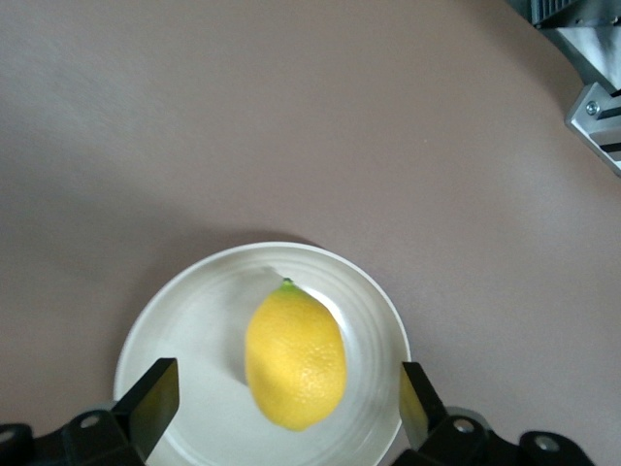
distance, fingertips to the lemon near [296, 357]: 1.9 inches.
